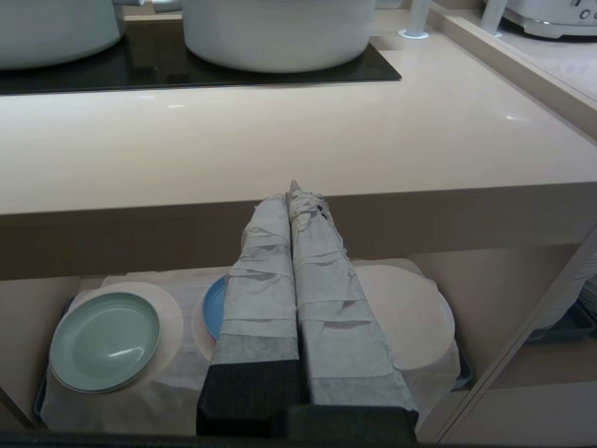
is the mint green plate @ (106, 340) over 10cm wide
yes
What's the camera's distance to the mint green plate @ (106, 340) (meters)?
Somewhere near 0.724m.
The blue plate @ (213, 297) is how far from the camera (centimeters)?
Its depth is about 77.3cm.
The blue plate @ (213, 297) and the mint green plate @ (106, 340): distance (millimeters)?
About 208mm, straight-line.
